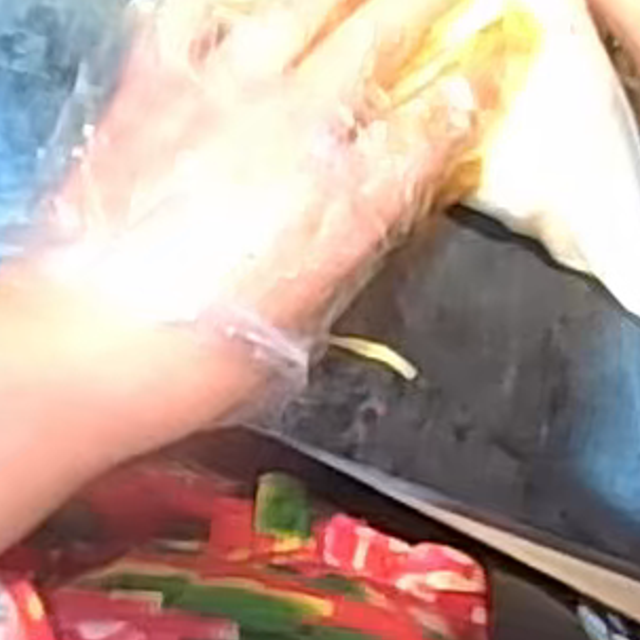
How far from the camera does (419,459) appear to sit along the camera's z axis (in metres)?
0.471

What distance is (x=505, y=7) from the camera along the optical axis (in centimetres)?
40.6

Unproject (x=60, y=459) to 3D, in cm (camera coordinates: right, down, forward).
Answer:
(-6.0, 3.2, 35.9)

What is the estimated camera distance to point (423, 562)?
1.747 ft

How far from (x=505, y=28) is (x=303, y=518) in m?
0.209

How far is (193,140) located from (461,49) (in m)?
0.080

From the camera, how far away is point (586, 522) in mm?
478

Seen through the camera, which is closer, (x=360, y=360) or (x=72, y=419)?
(x=72, y=419)

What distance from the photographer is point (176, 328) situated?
1.177 feet

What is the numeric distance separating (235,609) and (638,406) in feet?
0.462

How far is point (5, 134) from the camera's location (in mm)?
452

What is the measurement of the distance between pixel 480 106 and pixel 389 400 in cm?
10.9

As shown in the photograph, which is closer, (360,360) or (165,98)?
(165,98)

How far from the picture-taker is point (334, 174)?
0.365m

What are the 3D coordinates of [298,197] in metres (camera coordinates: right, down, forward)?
(-0.005, -0.030, 0.362)

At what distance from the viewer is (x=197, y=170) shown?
359mm

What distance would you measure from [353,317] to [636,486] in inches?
4.15

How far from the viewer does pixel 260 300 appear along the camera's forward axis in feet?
1.197

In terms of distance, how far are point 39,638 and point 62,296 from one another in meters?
0.097

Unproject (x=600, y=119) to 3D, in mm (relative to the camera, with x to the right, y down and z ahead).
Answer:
(82, -59, 433)

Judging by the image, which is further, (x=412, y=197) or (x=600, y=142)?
(x=600, y=142)
